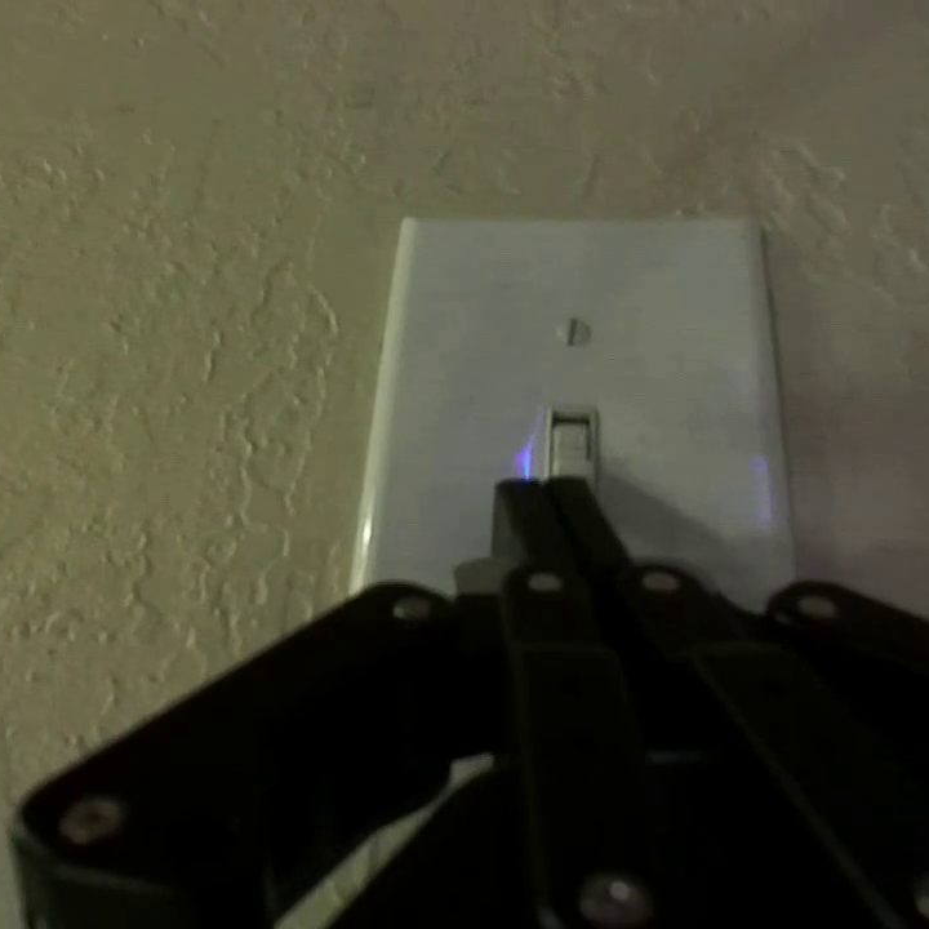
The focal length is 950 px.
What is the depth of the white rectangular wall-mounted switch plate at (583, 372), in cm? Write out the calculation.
True size ≈ 8.2 cm
Edges: (376, 396), (781, 413)
Size in the image = sqrt((781 - 376)^2 + (413 - 396)^2) = 405 px
Distance = focal length * true size / size in the image = 950 * 8.2 / 405 = 19.2 cm
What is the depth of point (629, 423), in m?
0.19
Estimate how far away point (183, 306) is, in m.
0.22
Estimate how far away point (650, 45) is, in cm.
24.3
